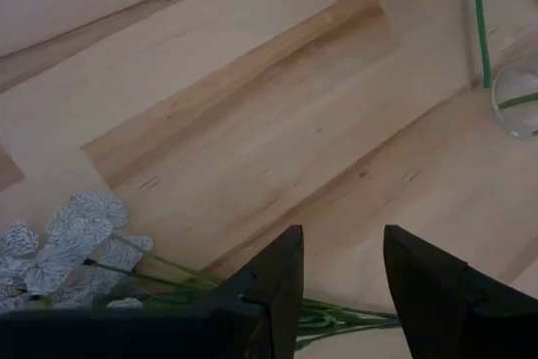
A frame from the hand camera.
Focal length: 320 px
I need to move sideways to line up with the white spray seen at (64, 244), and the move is 12 cm to the left.
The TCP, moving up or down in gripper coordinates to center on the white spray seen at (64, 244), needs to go 2 cm down.
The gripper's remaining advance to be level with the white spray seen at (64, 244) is 3 cm.
